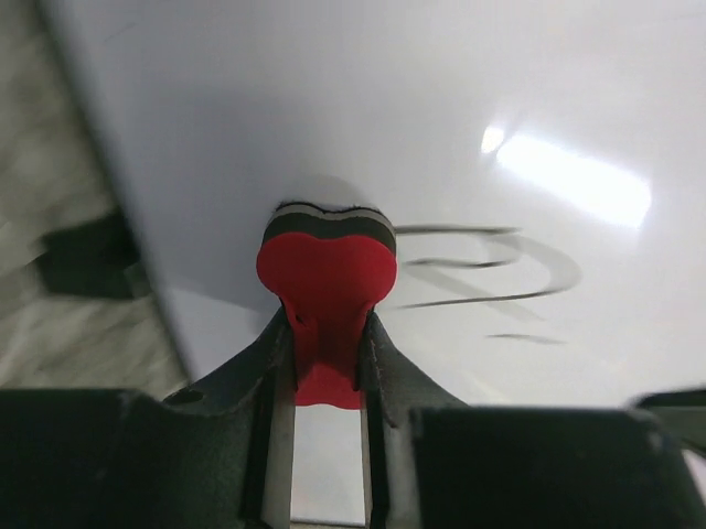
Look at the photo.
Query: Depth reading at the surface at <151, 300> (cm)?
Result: Approx. 17.4 cm.
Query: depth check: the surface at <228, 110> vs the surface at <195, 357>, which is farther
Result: The surface at <195, 357>.
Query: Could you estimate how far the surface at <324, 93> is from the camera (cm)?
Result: Approx. 12.2 cm.
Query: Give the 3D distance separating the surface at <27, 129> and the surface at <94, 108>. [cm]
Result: Approx. 1.9 cm.
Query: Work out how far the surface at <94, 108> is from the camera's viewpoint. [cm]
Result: Approx. 12.9 cm.
